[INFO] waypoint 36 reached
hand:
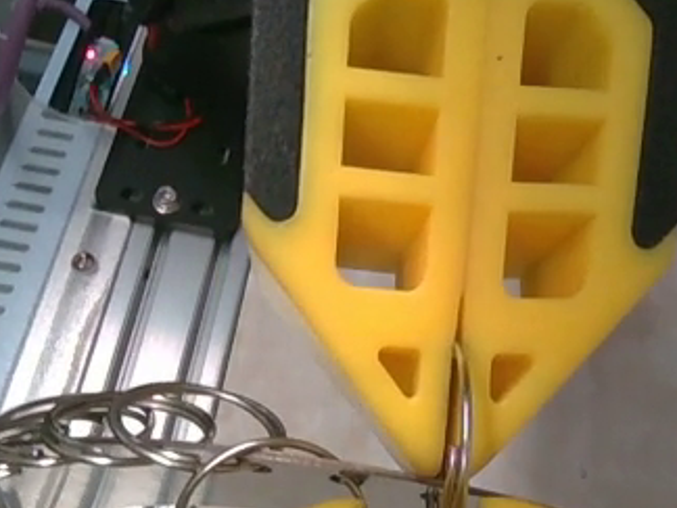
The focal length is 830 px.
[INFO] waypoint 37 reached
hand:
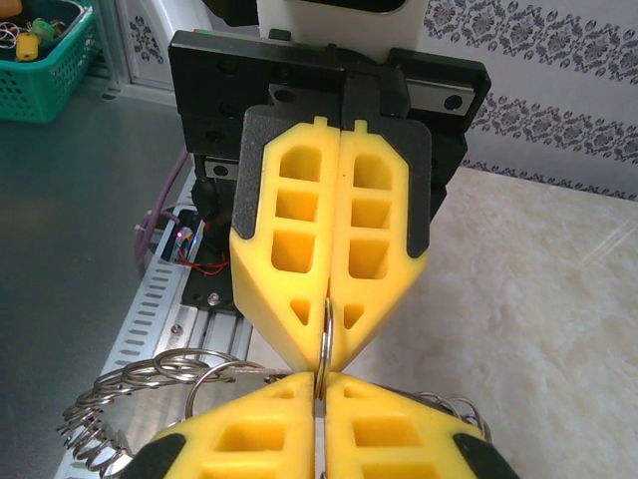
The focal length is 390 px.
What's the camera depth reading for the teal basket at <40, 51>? Roughly 0.500 m from the viewpoint.
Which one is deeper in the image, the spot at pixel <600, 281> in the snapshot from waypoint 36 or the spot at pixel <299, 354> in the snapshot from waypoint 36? The spot at pixel <299, 354> in the snapshot from waypoint 36 is further away.
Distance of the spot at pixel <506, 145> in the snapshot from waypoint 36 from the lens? Approximately 0.090 m.
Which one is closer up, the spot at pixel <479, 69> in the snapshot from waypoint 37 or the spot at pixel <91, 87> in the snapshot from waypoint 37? The spot at pixel <479, 69> in the snapshot from waypoint 37 is nearer the lens.
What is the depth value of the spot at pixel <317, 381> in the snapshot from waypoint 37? Roughly 0.085 m from the viewpoint.
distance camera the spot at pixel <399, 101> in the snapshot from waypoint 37 Around 0.112 m.
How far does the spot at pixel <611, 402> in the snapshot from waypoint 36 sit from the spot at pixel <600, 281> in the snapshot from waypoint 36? That's roughly 0.337 m.
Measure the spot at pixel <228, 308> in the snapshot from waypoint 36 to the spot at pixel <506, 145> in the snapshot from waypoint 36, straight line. About 0.322 m apart.
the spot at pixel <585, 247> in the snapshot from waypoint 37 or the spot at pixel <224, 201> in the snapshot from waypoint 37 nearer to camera The spot at pixel <224, 201> in the snapshot from waypoint 37 is closer.
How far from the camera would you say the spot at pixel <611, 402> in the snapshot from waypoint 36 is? 0.404 m.
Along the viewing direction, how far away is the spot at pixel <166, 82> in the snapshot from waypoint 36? Around 0.432 m.
